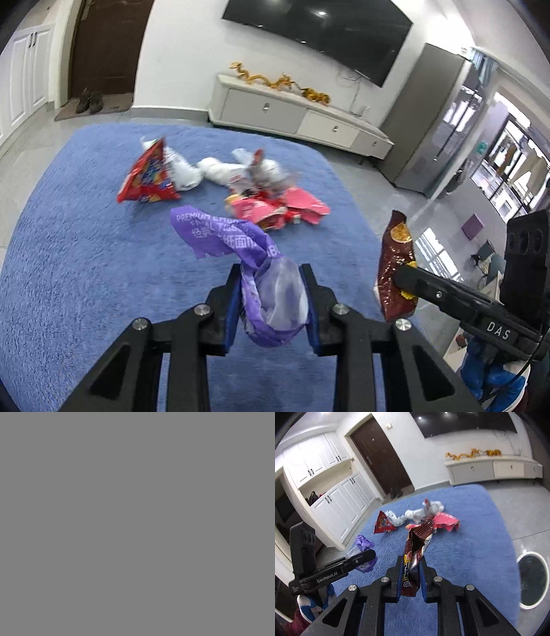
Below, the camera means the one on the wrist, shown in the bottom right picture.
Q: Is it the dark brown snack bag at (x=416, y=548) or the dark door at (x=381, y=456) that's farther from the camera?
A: Looks like the dark door.
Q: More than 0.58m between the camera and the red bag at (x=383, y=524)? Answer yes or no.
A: No.
